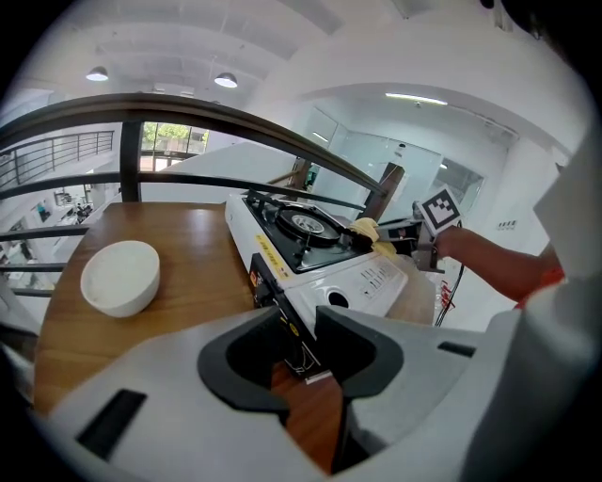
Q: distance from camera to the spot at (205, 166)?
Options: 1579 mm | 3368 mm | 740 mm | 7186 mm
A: 1579 mm
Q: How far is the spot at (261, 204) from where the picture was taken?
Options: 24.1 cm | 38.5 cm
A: 24.1 cm
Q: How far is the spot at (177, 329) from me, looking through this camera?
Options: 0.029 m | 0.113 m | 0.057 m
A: 0.113 m
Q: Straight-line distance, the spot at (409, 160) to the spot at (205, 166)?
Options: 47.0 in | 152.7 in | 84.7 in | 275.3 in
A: 152.7 in
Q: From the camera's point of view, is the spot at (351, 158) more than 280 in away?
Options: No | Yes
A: No
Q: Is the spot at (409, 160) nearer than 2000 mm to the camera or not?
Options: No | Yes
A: No
